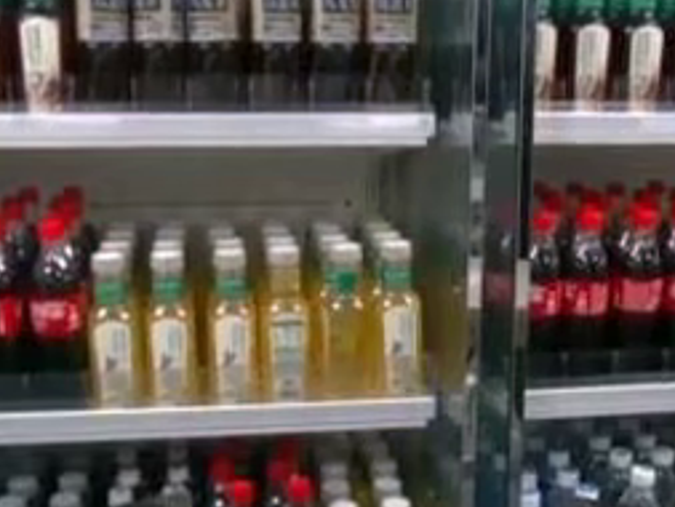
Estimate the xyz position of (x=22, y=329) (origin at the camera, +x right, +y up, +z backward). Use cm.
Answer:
(-38.2, -9.2, -105.4)

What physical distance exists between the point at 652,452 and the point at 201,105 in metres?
0.808

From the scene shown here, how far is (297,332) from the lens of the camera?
1.101m

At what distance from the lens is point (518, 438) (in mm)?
1062

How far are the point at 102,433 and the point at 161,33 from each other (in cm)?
48.5

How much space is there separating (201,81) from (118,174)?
32.3cm

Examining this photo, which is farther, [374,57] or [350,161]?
[350,161]

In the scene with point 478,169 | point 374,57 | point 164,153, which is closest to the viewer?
point 478,169

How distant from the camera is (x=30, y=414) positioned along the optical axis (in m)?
1.034

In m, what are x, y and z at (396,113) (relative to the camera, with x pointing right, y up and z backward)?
(0.070, 0.169, -1.082)

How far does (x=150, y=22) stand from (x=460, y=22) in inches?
14.29

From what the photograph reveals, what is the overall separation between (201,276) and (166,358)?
11.7 cm

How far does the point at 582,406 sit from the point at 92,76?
74.2 centimetres

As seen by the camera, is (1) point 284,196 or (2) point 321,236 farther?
(1) point 284,196

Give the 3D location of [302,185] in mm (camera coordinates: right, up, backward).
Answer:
(-56, 106, -1391)

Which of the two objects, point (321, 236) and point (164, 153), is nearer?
point (321, 236)

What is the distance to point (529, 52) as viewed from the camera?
3.248ft

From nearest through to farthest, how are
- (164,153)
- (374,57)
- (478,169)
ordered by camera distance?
1. (478,169)
2. (374,57)
3. (164,153)

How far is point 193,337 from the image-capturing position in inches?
42.96

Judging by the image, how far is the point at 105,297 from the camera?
3.496 feet

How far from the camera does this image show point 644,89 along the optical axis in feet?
3.830

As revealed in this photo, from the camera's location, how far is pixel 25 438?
40.96 inches

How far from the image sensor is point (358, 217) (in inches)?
55.27
